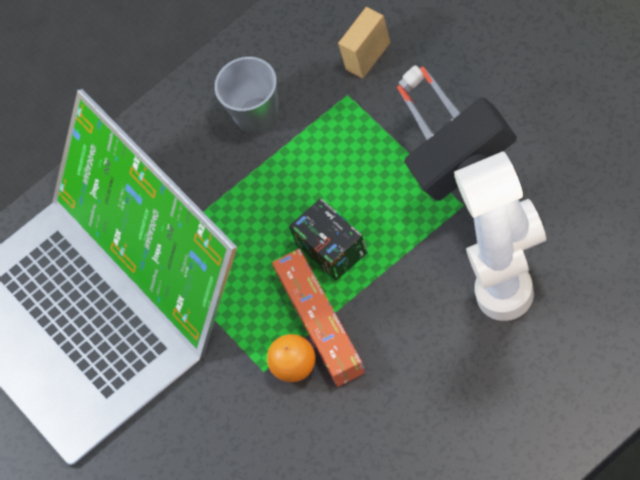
distance between the spot at column 509, row 199 and the box at column 318, row 317:
0.46 m
distance between the plug at column 412, row 78 and the spot at column 72, row 159:
0.50 m
distance between the spot at column 364, row 54 and the spot at column 102, row 288:
0.51 m
distance between the spot at column 173, row 61 and the spot at column 486, row 59:
1.10 m
depth of the plug at column 412, row 78:
3.30 m
distance from camera to the spot at column 486, row 59:
3.45 m
